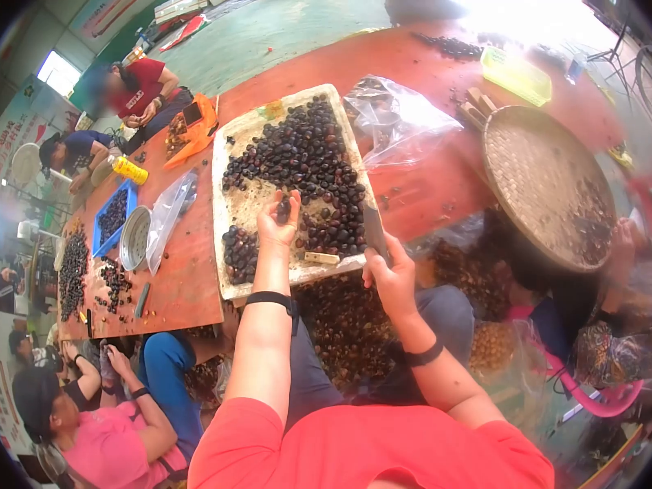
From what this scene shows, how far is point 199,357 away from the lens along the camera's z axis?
1098 millimetres

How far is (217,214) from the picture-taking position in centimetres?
69.0

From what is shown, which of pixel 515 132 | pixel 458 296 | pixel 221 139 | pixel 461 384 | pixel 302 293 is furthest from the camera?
pixel 302 293

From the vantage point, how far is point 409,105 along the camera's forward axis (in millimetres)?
522

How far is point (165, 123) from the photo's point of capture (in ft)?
4.291

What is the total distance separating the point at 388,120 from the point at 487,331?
76.0 centimetres

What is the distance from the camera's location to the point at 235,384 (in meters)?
0.276

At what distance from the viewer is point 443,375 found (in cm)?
33.4

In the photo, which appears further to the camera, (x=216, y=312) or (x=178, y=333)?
(x=178, y=333)

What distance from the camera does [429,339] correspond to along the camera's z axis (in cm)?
34.7

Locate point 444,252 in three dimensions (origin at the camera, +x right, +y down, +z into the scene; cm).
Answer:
(44.3, 3.0, 86.3)

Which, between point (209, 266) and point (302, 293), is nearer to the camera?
point (209, 266)

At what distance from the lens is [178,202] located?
641 millimetres

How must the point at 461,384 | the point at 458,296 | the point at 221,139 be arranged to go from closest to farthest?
the point at 461,384, the point at 458,296, the point at 221,139

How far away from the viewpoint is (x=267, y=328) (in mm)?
363

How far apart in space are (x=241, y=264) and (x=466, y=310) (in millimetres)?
526

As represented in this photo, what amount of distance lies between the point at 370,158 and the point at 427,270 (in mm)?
516

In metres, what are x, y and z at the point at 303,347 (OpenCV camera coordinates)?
(-0.049, 0.224, 0.511)

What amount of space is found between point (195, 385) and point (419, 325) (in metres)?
1.304

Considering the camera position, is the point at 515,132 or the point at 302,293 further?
the point at 302,293

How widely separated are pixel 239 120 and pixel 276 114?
141 mm

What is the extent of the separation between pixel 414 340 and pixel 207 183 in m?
0.751

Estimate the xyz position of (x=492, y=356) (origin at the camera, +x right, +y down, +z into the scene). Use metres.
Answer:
(0.587, 0.397, 0.674)
